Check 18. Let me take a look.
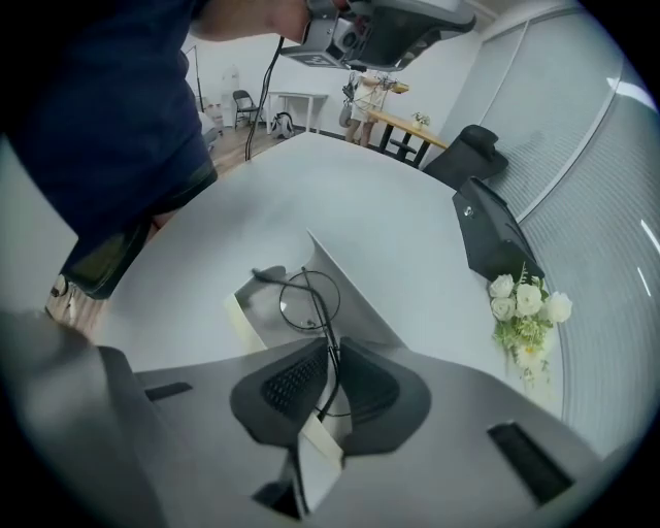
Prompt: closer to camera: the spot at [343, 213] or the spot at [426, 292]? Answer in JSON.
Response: {"estimate": "spot at [426, 292]"}

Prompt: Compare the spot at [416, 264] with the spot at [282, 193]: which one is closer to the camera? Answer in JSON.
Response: {"estimate": "spot at [416, 264]"}

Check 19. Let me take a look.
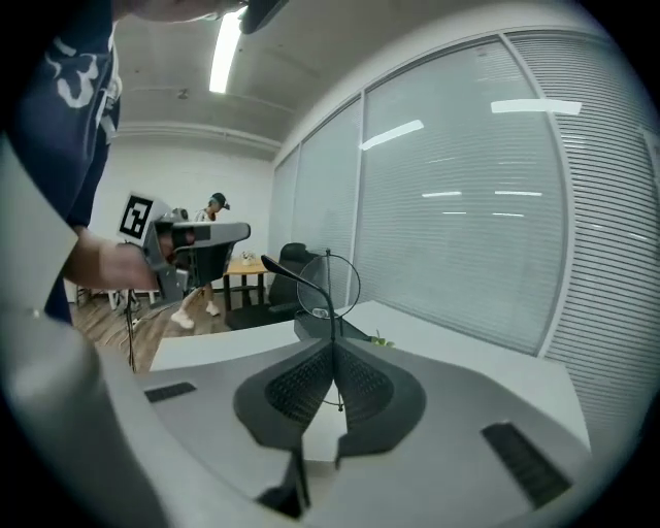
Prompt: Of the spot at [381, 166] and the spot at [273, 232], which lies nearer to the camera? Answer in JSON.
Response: {"estimate": "spot at [381, 166]"}

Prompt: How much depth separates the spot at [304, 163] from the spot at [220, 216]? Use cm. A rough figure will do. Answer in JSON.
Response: {"estimate_cm": 67}

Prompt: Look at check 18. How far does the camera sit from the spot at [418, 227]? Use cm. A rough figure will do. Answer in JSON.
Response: {"estimate_cm": 24}

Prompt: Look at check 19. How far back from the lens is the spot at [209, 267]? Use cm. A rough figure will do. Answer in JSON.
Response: {"estimate_cm": 21}

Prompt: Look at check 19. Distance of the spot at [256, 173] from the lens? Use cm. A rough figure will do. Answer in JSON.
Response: {"estimate_cm": 249}

